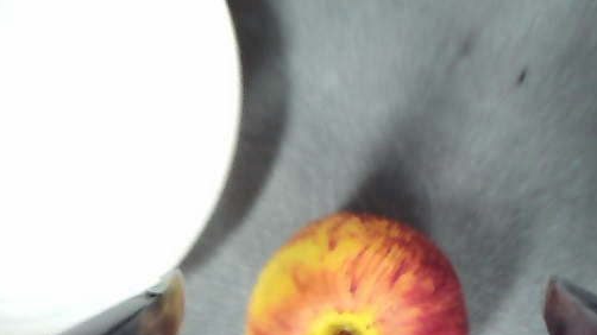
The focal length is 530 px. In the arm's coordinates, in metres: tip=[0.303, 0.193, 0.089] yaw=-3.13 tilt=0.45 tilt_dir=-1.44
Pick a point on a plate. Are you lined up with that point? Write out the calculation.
Plate: at (83, 118)
Spot straight below the gripper: (368, 284)
Error right in the image ≈ -0.120 m
Error up in the image ≈ 0.058 m
Image right, in the arm's axes = (cos(yaw), sin(yaw)) = (cos(-3.13), sin(-3.13)) = (-1.000, -0.012)
Image up, in the arm's axes = (-sin(yaw), cos(yaw)) = (0.012, -1.000)
Move = error right · image right + error up · image up = -0.120 · (-1.000, -0.012) + 0.058 · (0.012, -1.000) = (0.121, -0.057) m
Goal = tip + move = (0.303, 0.193) + (0.121, -0.057) = (0.424, 0.136) m
Length of the move = √(0.121² + (-0.057)²) = 0.134 m
Lined up (within 0.02 m)? 0.134 ≥ 0.02, so no
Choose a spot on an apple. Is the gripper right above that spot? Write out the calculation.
Apple: at (357, 326)
Spot straight below the gripper: (368, 284)
Error right in the image ≈ -0.003 m
Error up in the image ≈ -0.013 m
Image right, in the arm's axes = (cos(yaw), sin(yaw)) = (cos(-3.13), sin(-3.13)) = (-1.000, -0.012)
Image up, in the arm's axes = (-sin(yaw), cos(yaw)) = (0.012, -1.000)
Move = error right · image right + error up · image up = -0.003 · (-1.000, -0.012) + (-0.013) · (0.012, -1.000) = (0.003, 0.013) m
Goal = tip + move = (0.303, 0.193) + (0.003, 0.013) = (0.306, 0.206) m
Length of the move = √(0.003² + 0.013²) = 0.013 m
Lined up (within 0.02 m)? 0.013 < 0.02, so yes
